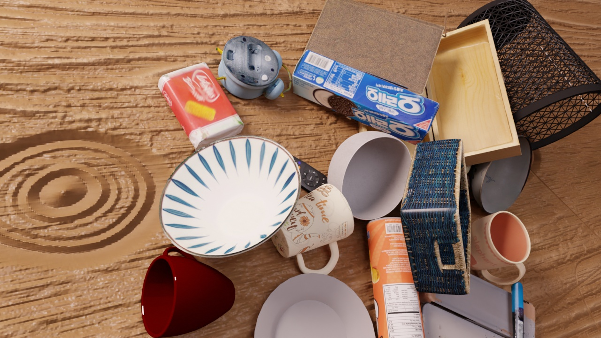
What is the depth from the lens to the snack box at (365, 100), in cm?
67.9
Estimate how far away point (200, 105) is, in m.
0.595
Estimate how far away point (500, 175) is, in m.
0.750
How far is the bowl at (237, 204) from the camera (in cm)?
54.4
